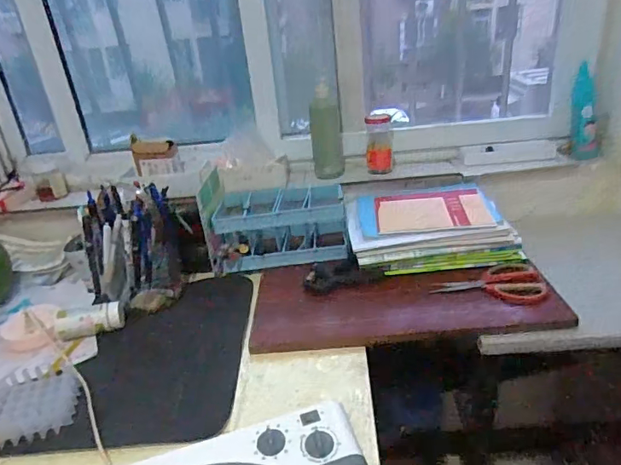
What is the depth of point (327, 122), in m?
1.029
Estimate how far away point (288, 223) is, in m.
0.889
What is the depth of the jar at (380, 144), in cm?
105.0
